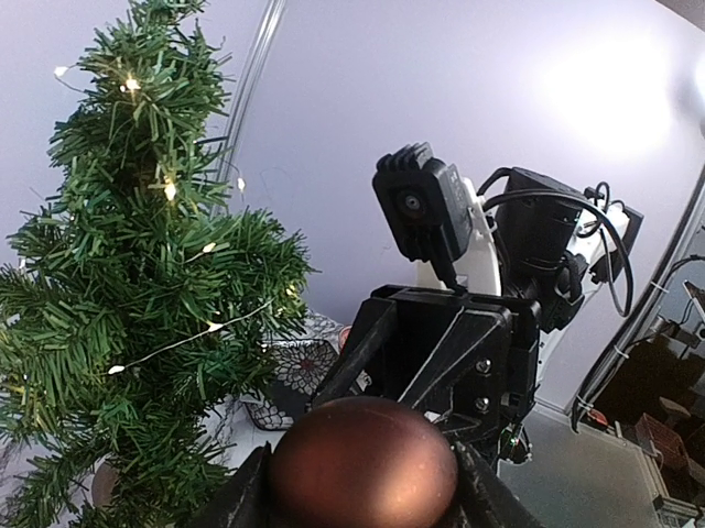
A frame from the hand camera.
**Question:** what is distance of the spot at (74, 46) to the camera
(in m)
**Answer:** 0.376 m from the camera.

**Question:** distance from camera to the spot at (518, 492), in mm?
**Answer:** Roughly 490 mm from the viewpoint.

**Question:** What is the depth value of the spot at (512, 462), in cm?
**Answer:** Maybe 55.2 cm.

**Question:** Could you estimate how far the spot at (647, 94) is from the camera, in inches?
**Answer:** Approximately 20.6 in.

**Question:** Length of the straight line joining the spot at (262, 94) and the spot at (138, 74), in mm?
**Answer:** They're about 790 mm apart.

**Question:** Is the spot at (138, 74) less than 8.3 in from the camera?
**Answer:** Yes

